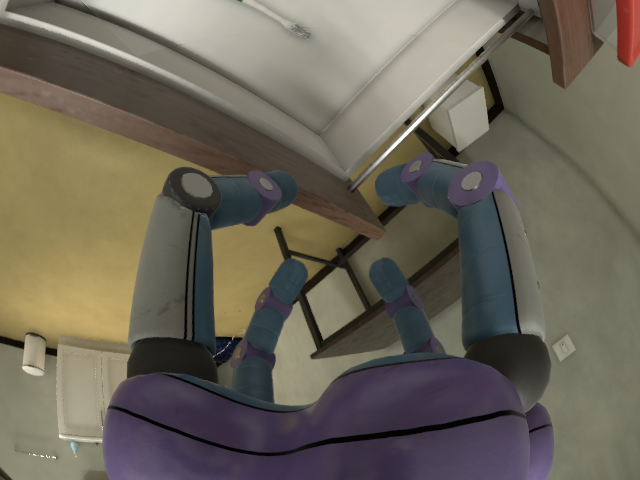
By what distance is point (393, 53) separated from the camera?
31.8cm

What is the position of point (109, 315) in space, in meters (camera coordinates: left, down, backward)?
(1.469, 0.527, -1.440)

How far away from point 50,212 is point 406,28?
56.25 inches

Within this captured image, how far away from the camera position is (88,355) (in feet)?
4.74

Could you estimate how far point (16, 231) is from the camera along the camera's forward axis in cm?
71.8

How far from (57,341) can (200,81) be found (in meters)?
2.65

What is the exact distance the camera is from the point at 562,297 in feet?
2.79

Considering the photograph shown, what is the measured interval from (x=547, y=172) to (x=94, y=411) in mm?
3224

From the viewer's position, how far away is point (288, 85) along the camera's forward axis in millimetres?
315

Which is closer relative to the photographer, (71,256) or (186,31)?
(186,31)

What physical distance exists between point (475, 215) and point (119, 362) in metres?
2.50

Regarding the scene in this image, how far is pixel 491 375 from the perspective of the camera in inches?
1.07

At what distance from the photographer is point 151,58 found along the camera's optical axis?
168 mm

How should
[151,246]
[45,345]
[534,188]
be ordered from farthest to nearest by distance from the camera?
[45,345] > [534,188] > [151,246]

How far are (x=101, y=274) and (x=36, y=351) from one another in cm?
124.2

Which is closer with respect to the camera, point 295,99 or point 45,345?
point 295,99

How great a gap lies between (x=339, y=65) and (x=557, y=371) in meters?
1.39

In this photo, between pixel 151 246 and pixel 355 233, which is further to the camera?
pixel 355 233

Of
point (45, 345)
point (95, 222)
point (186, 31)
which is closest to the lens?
point (186, 31)

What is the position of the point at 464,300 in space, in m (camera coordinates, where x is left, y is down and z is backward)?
(-0.038, 0.016, -0.063)

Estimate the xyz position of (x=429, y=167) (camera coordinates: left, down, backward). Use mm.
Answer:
(-48, -32, -109)

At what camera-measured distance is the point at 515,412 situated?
2.4 cm

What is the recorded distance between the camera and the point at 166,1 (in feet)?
0.58
